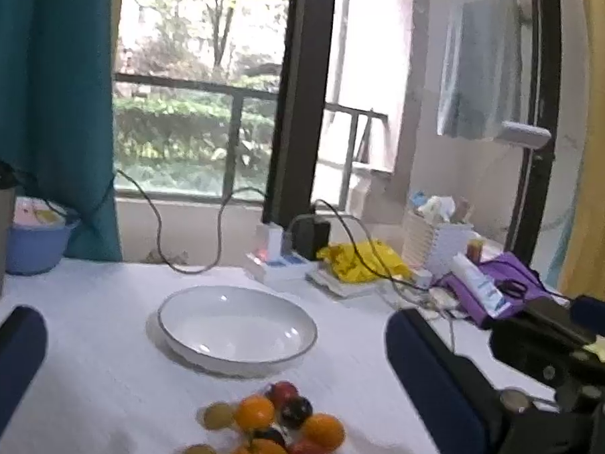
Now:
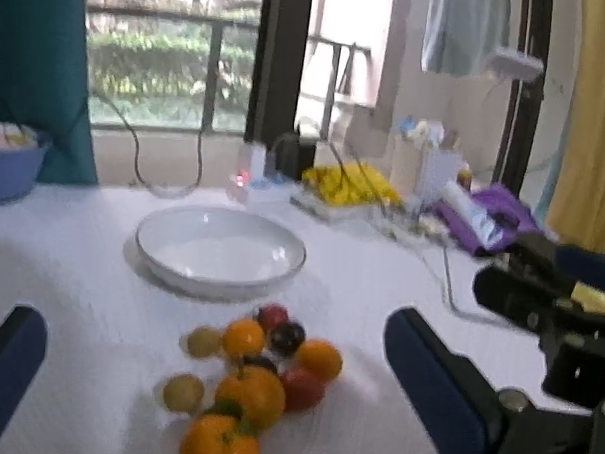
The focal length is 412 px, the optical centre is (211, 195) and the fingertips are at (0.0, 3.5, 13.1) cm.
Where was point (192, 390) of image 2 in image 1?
out of view
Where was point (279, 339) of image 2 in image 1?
[287, 413]
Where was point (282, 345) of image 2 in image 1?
[290, 419]
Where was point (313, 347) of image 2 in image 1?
[318, 421]
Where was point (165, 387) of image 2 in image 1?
out of view
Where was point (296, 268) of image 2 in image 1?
[307, 347]
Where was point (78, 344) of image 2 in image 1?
[102, 411]
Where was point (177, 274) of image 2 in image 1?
[195, 352]
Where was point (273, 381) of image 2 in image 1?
[280, 451]
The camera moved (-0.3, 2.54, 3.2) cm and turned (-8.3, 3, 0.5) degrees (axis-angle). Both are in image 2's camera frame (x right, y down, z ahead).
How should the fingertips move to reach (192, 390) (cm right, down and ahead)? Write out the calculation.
Same point in image 1: out of view, so can't triangulate
Depth by eye: about 23.8 cm
Right of the camera: about -1.2 cm
Down from the camera: about 12.2 cm
From the fingertips = (right, down, depth) - fingertips = (-1.2, 12.2, 23.8) - (0.0, 3.5, 13.1) = (-1.2, 8.7, 10.7) cm
Would closing now pinch that exact spot? no
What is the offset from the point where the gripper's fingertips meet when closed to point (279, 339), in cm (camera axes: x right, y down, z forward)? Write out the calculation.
Same point in image 1: (287, 413)
Lens distortion: too large to triangulate
Depth by eye: about 30.1 cm
Right of the camera: about 5.2 cm
Down from the camera: about 11.1 cm
From the fingertips = (right, down, depth) - fingertips = (5.2, 11.1, 30.1) - (0.0, 3.5, 13.1) = (5.2, 7.6, 17.0) cm
Would closing now pinch that exact spot? no
